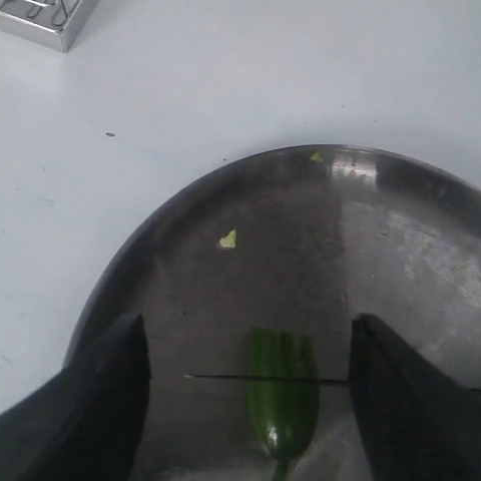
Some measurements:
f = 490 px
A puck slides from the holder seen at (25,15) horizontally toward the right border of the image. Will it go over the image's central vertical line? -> yes
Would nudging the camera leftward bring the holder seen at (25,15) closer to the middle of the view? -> yes
